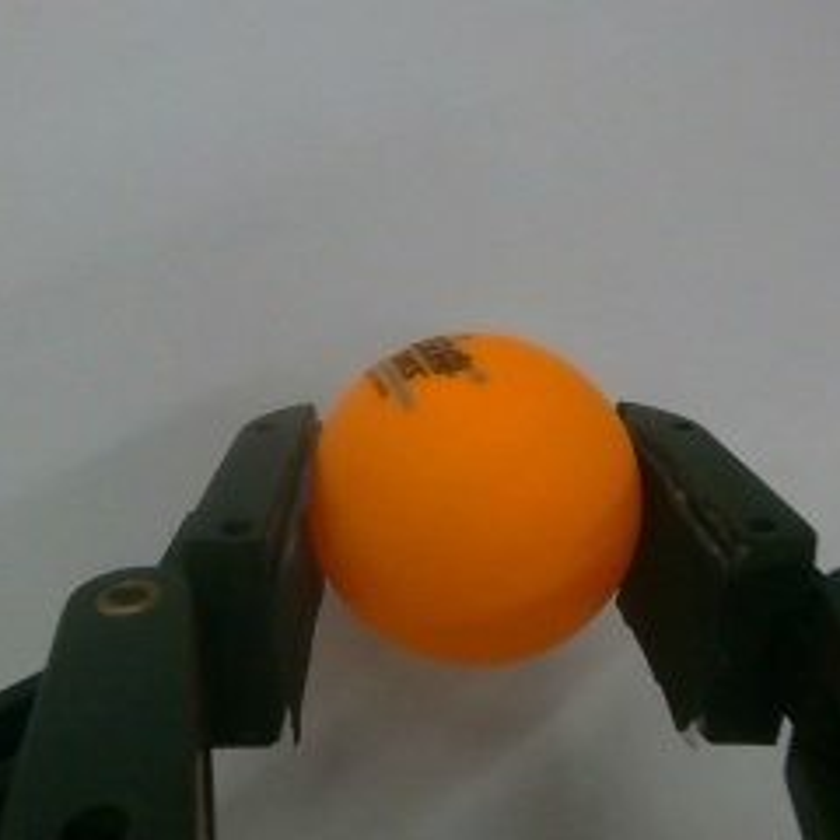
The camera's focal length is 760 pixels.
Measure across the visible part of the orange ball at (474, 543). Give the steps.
Physical span ≈ 3.1 cm
Opposite edges: (474, 337), (474, 663)
Span in the image = 663 − 337 = 326 px
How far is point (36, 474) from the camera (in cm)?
12.6
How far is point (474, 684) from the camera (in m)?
0.119
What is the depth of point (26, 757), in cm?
5.1
